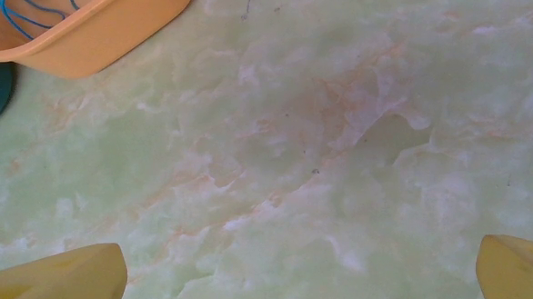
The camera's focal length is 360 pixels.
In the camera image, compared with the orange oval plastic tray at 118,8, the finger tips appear lower.
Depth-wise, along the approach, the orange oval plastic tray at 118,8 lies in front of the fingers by 0.158 m.
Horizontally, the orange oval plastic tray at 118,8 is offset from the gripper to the left.
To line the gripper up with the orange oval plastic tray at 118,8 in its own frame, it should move 0.110 m to the left and 0.043 m up.
